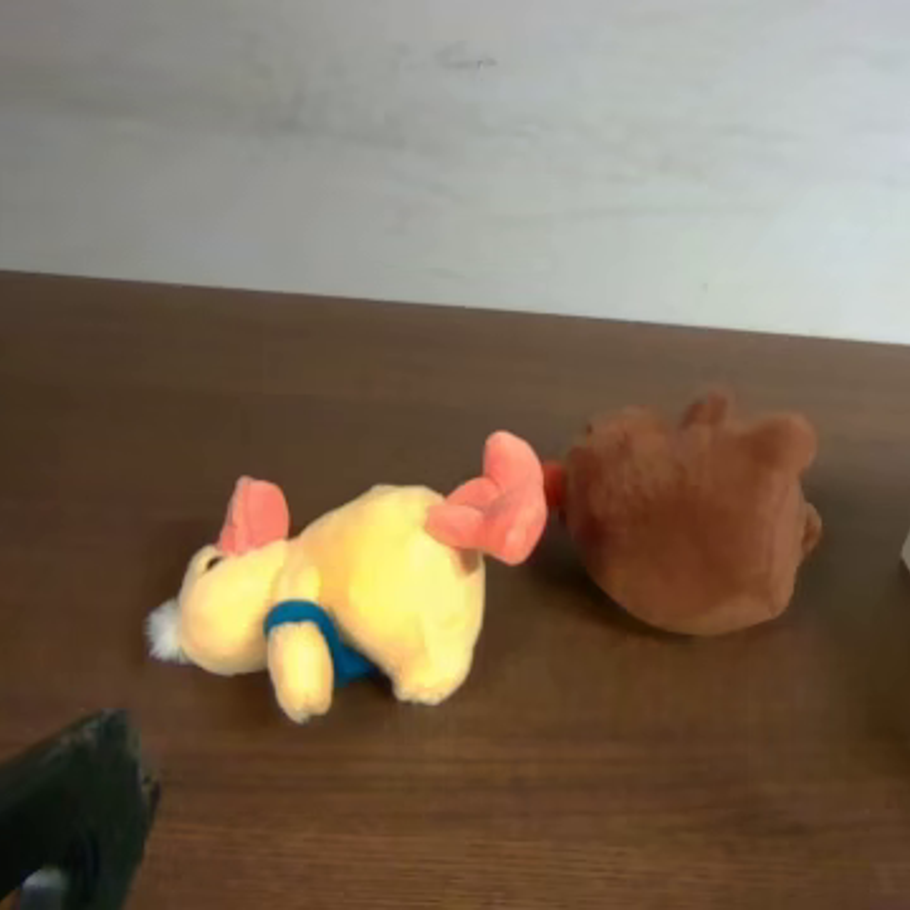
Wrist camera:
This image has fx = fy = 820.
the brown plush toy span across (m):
0.104
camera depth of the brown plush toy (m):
0.329
